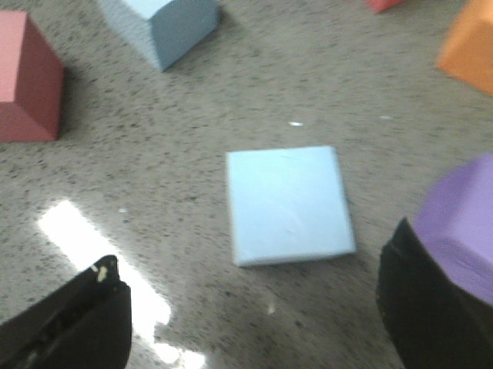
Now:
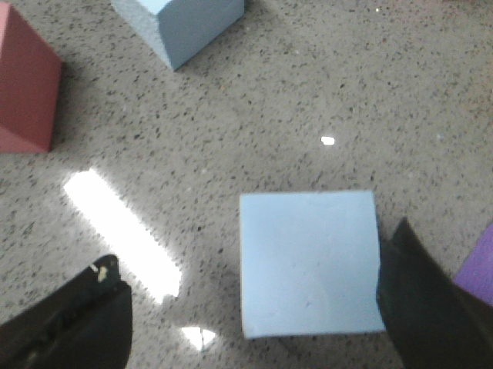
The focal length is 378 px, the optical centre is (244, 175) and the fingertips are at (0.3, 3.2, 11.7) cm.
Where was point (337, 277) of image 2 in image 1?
[309, 211]
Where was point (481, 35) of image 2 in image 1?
[412, 39]
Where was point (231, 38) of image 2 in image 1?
[208, 45]
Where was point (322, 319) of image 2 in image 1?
[300, 243]
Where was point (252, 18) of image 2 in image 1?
[224, 29]
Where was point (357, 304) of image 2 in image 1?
[327, 230]
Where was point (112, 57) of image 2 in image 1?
[108, 62]
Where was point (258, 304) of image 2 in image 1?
[249, 235]
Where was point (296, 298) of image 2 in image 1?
[277, 229]
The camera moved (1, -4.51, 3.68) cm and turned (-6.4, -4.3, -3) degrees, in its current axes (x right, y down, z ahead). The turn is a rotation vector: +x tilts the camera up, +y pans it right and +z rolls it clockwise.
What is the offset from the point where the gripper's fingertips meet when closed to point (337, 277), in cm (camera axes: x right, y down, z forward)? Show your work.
Same point in image 1: (309, 211)
Lens distortion: small
Without the rotation = (309, 211) rotated by (6.4, 4.3, 3) degrees = (337, 173)
Disparity in y = 173 - 277 = -104 px
Pixels from centre = 173 - 175 = -2 px
Depth = (focal length * move down - pixels from centre * move ahead) / disparity = (378 * (-4.51) - (-2) * 3.68) / (-104) = (-1704.78 - (-7.36)) / (-104) = -1697.42 / (-104) = 16.3 cm
Right of the camera = (x - centre x) * depth / focal length = (337 - 244) * 16.3 / 378 = 4.0 cm
Down from the camera = (y - centre y) * depth / focal length = (277 - 175) * 16.3 / 378 = 4.4 cm
Offset = (right, down, depth) - fingertips = (4.0, 4.4, 16.3) - (0.3, 3.2, 11.7) = (3.7, 1.2, 4.6) cm
Between the fingers? no
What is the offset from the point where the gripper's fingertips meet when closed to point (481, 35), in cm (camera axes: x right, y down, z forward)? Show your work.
Same point in image 1: (412, 39)
Lens distortion: small
Without the rotation = (412, 39) rotated by (6.4, 4.3, 3) degrees = (465, -7)
Disparity in y = -7 - 35 = -42 px
Pixels from centre = -7 - 175 = -182 px
Depth = (focal length * move down - pixels from centre * move ahead) / disparity = (378 * (-4.51) - (-182) * 3.68) / (-42) = (-1704.78 - (-669.76)) / (-42) = -1035.02 / (-42) = 24.6 cm
Right of the camera ≈ 15.3 cm
Down from the camera ≈ -9.0 cm
Offset = (right, down, depth) - fingertips = (15.3, -9.0, 24.6) - (0.3, 3.2, 11.7) = (15.0, -12.2, 12.9) cm
Between the fingers? no
